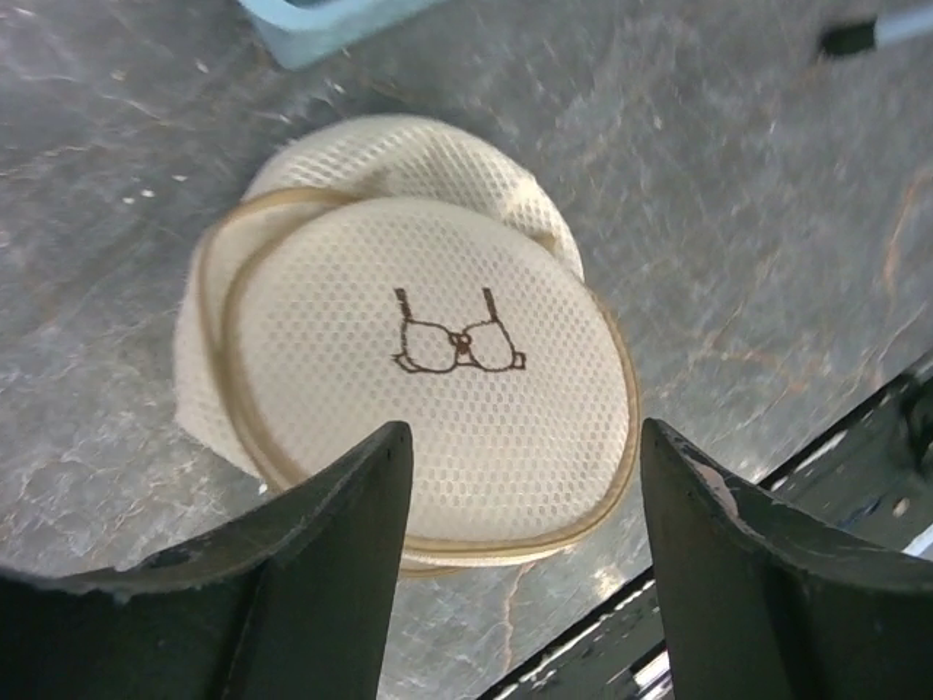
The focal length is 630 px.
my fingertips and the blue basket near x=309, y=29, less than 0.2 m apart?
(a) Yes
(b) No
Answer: a
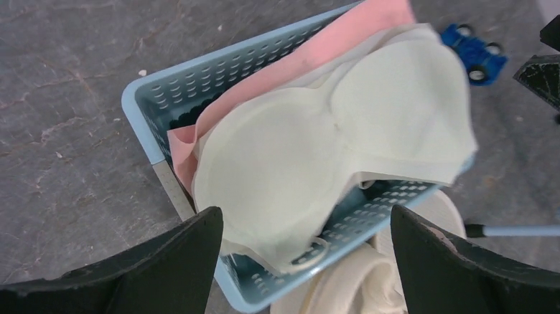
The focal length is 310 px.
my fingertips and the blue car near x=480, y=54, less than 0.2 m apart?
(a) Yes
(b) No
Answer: b
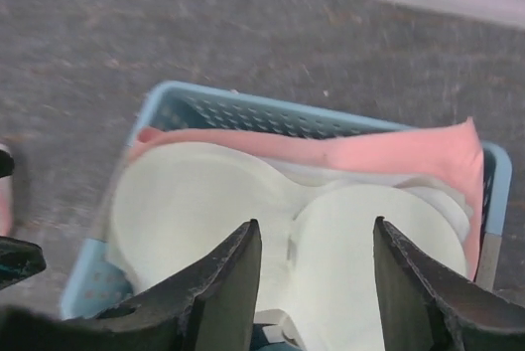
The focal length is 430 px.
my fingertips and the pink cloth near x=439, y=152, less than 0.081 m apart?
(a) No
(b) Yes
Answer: a
